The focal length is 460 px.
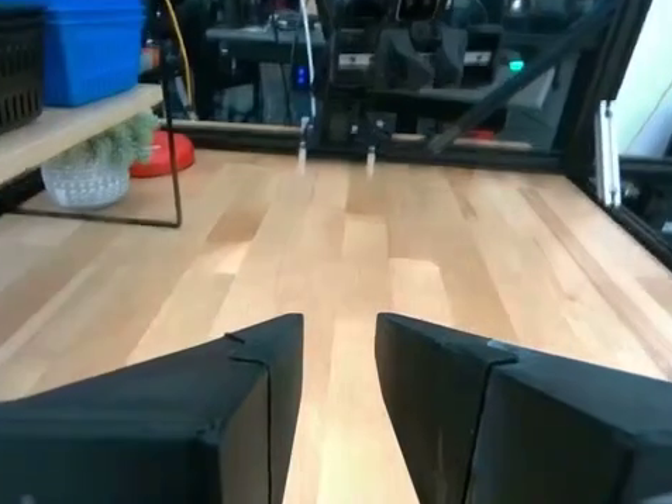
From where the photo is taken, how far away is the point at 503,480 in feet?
0.19

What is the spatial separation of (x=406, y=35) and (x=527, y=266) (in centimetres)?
26.8

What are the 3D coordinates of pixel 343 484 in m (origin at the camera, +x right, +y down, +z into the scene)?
(0.003, 0.119, 0.231)

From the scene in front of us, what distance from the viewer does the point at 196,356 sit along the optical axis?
0.06 meters

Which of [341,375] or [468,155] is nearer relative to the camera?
[341,375]

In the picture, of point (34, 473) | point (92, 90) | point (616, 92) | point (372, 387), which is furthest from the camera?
point (616, 92)

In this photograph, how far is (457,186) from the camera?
686mm

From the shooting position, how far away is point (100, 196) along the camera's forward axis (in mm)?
517

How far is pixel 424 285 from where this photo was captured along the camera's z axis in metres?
0.42

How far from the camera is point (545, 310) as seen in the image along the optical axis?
1.323 ft

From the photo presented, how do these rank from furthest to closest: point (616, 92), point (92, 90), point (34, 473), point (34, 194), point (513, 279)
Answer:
point (616, 92) → point (34, 194) → point (513, 279) → point (92, 90) → point (34, 473)

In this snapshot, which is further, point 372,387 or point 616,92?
point 616,92

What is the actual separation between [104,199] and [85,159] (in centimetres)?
5.2

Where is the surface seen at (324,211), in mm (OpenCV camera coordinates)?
(-15, -49, 558)

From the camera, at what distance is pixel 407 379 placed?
88 mm

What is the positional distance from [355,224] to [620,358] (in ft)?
0.92

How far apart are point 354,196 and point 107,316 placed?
0.36 m

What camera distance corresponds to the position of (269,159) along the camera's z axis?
2.425 feet

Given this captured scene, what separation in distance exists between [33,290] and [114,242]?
0.10m

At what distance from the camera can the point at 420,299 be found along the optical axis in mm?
401

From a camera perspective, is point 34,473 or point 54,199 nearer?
point 34,473

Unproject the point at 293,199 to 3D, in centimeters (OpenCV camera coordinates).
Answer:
(-5.6, -6.8, 59.0)

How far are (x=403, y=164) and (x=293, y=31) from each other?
44.4 centimetres
